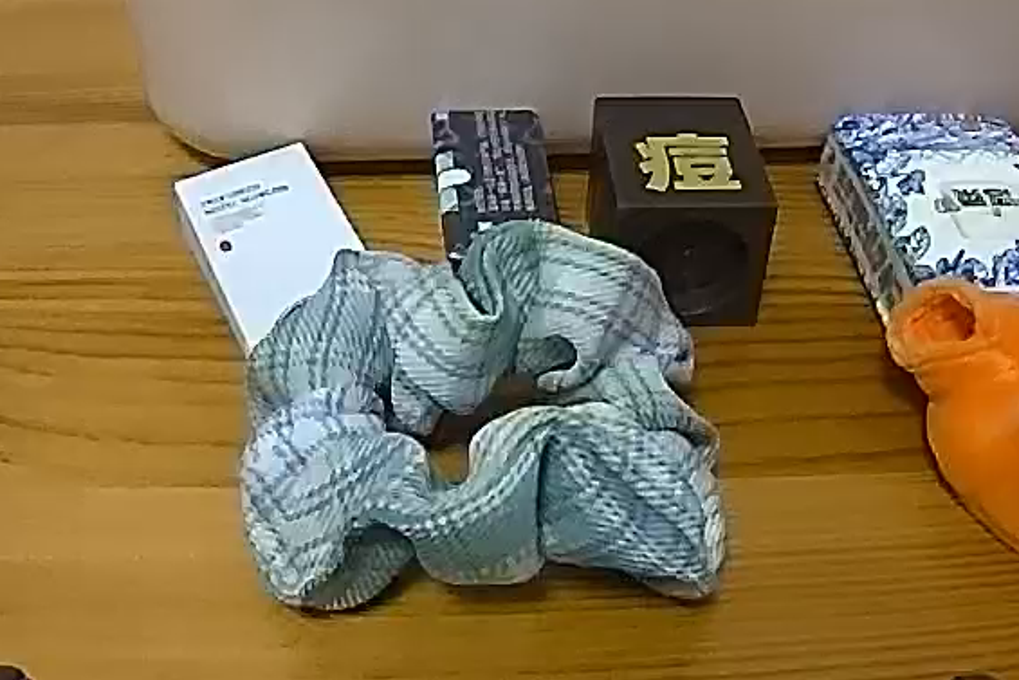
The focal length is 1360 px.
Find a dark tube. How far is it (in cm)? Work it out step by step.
Pixel: (489, 177)
Edges: (435, 184), (548, 167)
Apparent span = sqrt((548 - 435)^2 + (184 - 167)^2) = 114 px
Physical span ≈ 2.4 cm
Depth = focal length * physical span / apparent span = 1360 * 2.4 / 114 = 28.6 cm
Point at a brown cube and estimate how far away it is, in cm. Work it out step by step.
Pixel: (684, 229)
Edges: (590, 211), (776, 211)
Apparent span = 776 - 590 = 186 px
Physical span ≈ 3.6 cm
Depth = focal length * physical span / apparent span = 1360 * 3.6 / 186 = 26.3 cm
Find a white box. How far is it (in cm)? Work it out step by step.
Pixel: (264, 255)
Edges: (201, 273), (336, 200)
Apparent span = sqrt((336 - 201)^2 + (273 - 200)^2) = 153 px
Physical span ≈ 3.1 cm
Depth = focal length * physical span / apparent span = 1360 * 3.1 / 153 = 27.6 cm
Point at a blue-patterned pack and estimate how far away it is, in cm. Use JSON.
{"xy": [967, 229], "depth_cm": 26.9}
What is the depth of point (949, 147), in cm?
29.1
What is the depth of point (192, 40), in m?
0.28
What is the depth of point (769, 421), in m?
0.26
